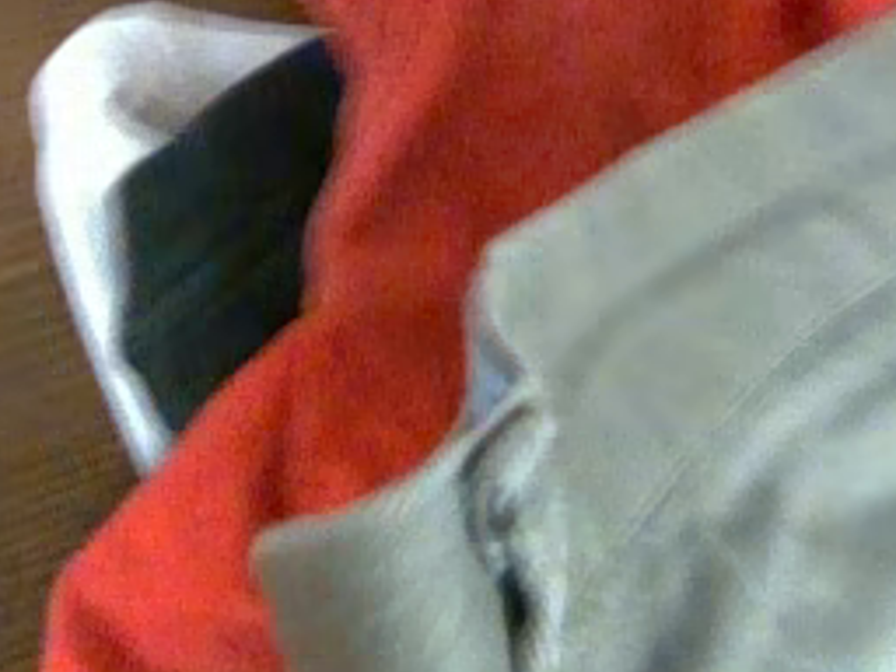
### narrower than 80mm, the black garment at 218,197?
Yes.

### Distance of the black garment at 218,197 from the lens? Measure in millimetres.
186mm.

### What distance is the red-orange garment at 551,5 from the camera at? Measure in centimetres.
19.9cm.

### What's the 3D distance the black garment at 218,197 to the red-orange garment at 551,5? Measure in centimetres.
6.7cm.

